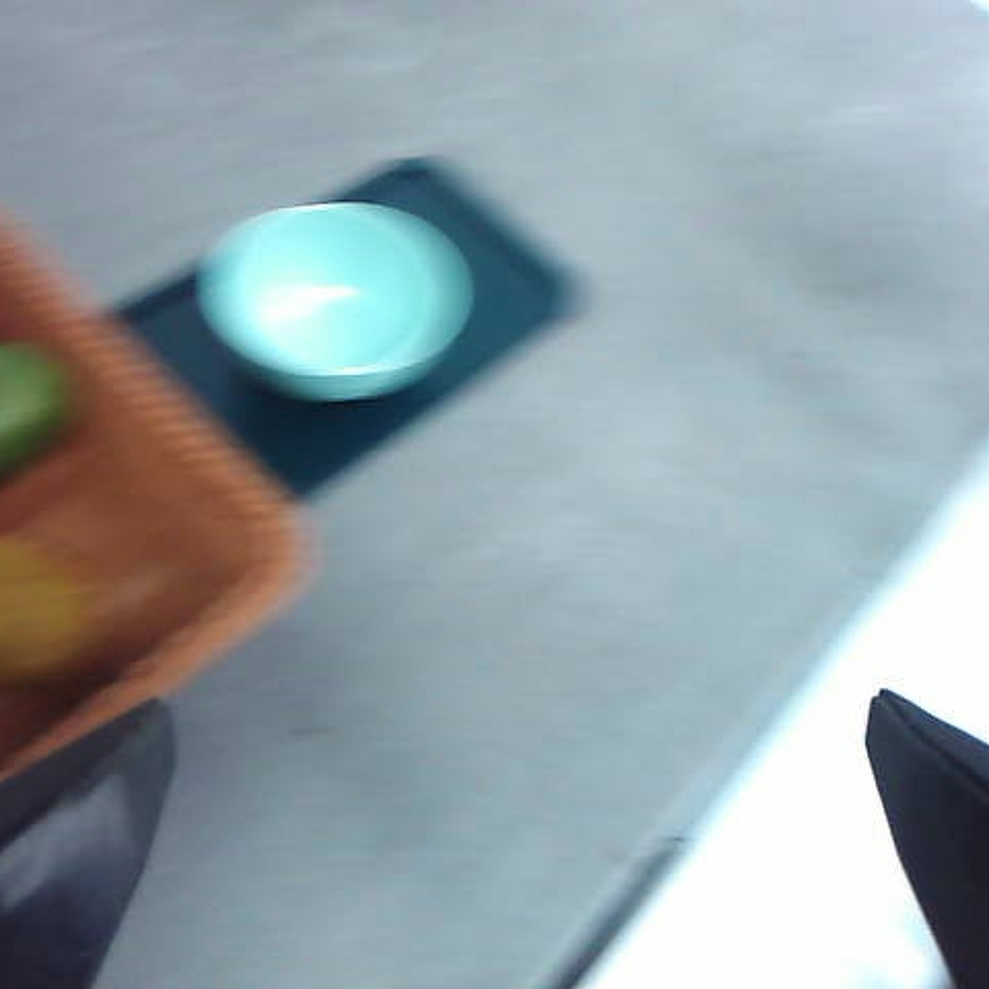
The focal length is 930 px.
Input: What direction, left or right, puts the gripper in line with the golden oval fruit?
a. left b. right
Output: a
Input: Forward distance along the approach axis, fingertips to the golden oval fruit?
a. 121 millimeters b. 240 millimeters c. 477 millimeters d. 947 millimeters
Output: b
